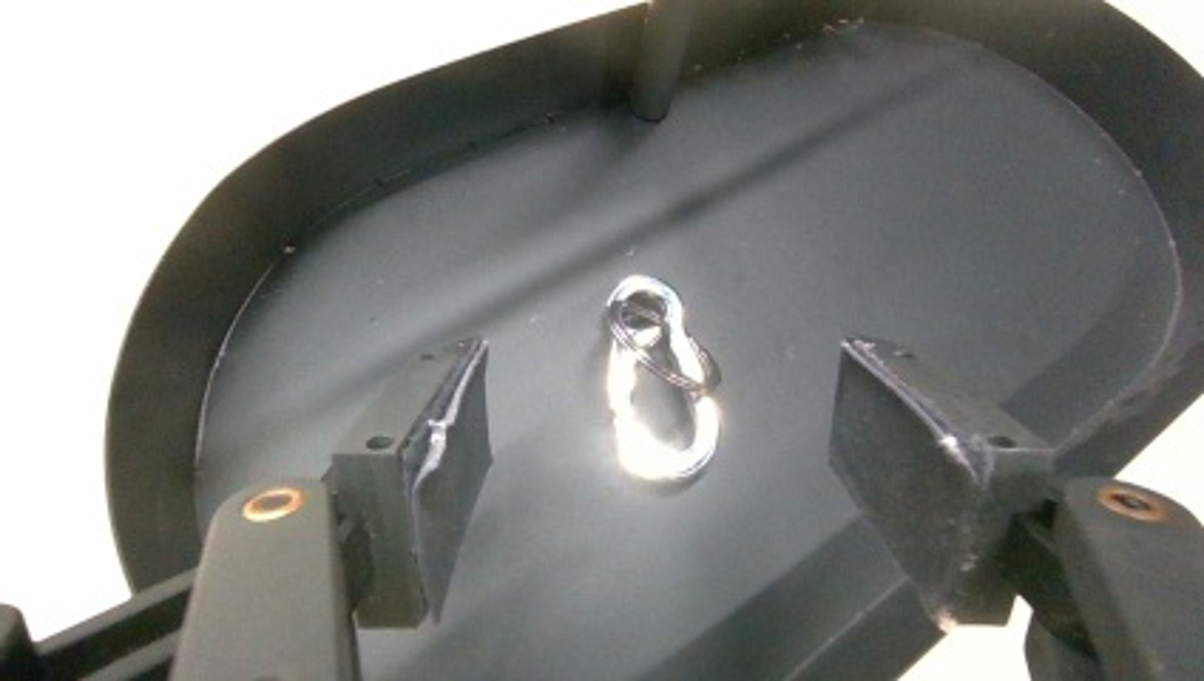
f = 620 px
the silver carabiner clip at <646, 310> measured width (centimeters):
2.6
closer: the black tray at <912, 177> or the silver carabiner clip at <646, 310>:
silver carabiner clip
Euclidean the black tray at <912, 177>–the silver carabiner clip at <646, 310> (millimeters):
104
